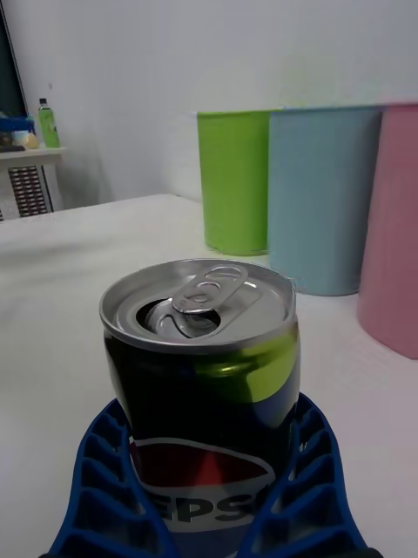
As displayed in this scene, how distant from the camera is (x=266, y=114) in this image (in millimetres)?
476

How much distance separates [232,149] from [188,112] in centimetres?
43.8

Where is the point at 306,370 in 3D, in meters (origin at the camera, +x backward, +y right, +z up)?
(-0.318, 0.094, -0.082)

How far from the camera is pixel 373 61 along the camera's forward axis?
1.475 ft

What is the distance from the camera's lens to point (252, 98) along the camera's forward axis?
2.156 feet

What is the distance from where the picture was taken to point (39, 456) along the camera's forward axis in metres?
0.246

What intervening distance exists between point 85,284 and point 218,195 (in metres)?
0.248

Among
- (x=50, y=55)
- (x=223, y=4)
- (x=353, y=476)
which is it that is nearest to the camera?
(x=353, y=476)

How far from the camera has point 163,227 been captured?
29.47 inches

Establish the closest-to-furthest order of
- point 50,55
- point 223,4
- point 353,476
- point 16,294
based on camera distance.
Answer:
point 353,476 < point 16,294 < point 223,4 < point 50,55

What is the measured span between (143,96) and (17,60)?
240.0 cm

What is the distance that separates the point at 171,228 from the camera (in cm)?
73.9

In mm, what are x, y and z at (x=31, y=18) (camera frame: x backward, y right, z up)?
(-1934, -991, 1500)

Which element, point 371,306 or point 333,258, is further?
point 333,258

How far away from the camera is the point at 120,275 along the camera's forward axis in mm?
528

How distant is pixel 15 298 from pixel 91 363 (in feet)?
0.694

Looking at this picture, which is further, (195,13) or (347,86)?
(195,13)

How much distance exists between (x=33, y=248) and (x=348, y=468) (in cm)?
63.9

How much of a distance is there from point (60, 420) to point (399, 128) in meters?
0.366

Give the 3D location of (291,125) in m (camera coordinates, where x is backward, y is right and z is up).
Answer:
(-0.378, 0.095, 0.173)

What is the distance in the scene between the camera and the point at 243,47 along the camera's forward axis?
639 millimetres

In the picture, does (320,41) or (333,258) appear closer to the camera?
(333,258)

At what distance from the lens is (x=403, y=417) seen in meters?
0.264
